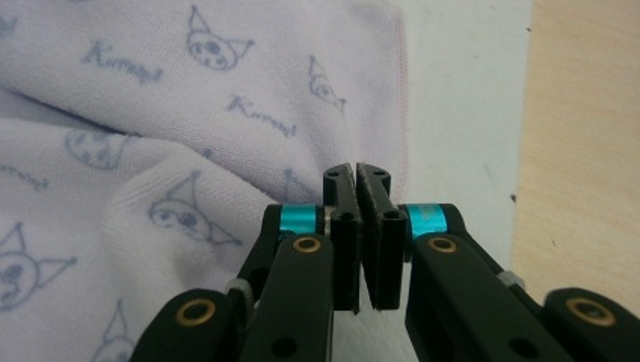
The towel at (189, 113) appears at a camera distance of 118 millimetres.
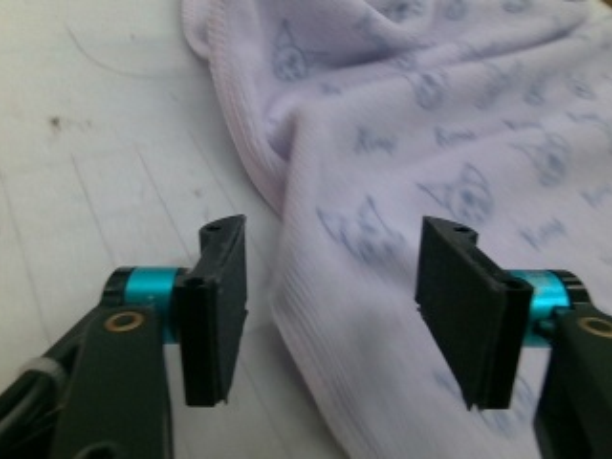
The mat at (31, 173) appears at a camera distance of 118 millimetres.
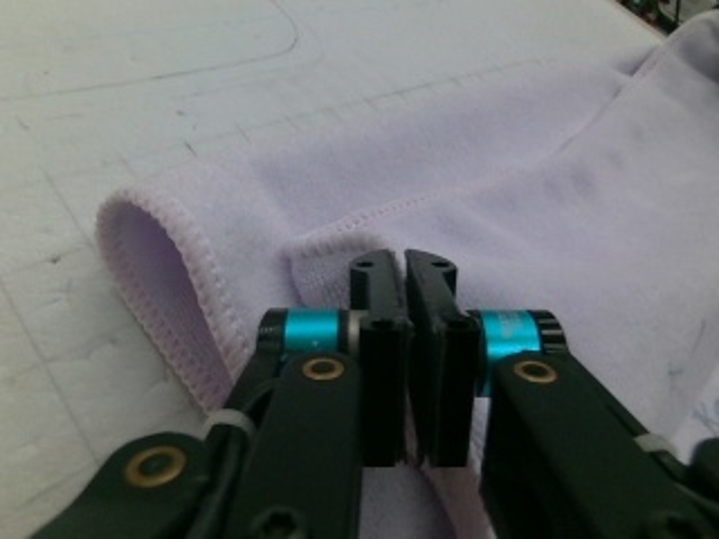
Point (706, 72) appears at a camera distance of 276 millimetres.
